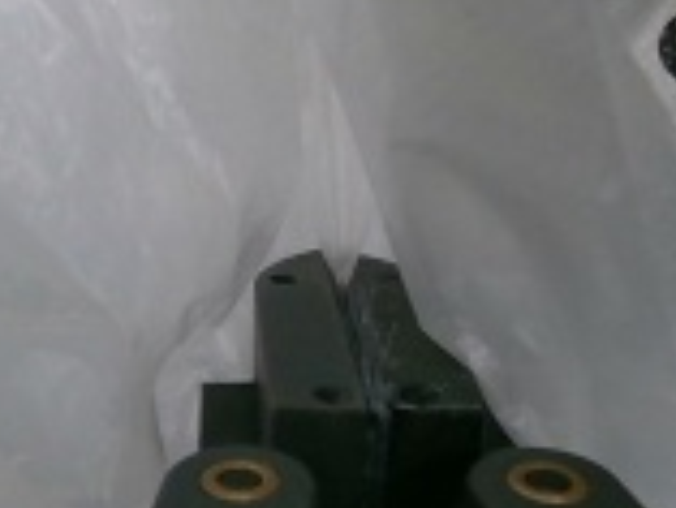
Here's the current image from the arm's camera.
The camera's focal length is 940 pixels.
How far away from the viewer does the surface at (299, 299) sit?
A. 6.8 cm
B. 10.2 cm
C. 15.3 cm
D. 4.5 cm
B
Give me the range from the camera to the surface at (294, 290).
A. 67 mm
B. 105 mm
B
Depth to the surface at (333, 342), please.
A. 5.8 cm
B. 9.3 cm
B
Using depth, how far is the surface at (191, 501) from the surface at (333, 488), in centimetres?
1.5 cm
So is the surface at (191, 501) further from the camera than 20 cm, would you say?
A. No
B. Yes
A
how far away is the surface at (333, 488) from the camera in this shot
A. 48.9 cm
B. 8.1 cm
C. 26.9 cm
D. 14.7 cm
B
